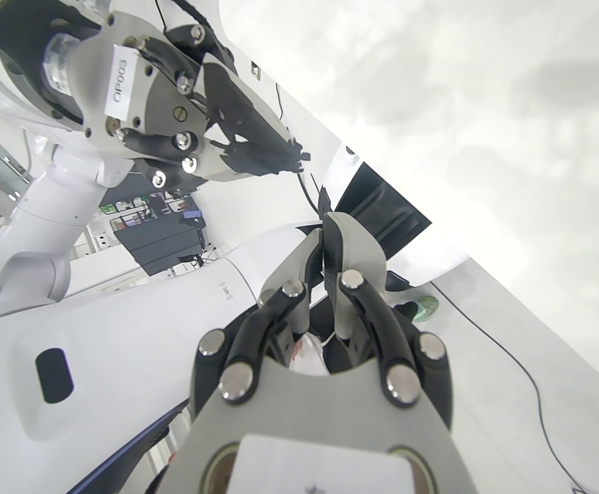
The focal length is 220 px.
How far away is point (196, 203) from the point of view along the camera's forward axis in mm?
4724

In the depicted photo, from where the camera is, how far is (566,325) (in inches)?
9.20

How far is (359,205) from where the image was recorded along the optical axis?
84.9 cm

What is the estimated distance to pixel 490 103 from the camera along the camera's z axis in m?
0.198

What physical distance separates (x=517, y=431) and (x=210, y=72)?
184.9 centimetres

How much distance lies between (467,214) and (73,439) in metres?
0.562

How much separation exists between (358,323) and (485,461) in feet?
7.203

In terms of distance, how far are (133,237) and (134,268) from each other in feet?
3.868

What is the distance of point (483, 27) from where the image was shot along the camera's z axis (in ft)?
0.579

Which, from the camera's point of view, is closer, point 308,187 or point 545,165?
point 545,165

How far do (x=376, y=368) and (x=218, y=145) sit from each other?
114 mm

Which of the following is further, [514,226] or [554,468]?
[554,468]

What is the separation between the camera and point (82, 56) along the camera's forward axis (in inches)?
4.43

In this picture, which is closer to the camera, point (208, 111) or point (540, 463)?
point (208, 111)

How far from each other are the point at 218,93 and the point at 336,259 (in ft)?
0.264

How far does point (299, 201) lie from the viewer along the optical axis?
5.945 ft

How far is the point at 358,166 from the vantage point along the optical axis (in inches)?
29.23

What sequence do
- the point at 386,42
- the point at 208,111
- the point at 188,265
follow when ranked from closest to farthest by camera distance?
the point at 208,111 → the point at 386,42 → the point at 188,265

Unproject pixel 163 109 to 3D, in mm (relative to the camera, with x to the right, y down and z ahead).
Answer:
(-71, -74, 118)

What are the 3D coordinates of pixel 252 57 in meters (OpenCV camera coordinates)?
(-0.104, -0.428, 0.463)

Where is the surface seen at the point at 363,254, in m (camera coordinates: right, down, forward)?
(0.028, 0.003, 0.091)

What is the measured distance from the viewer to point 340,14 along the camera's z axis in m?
0.277

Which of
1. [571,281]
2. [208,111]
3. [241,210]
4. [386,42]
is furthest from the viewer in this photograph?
[241,210]
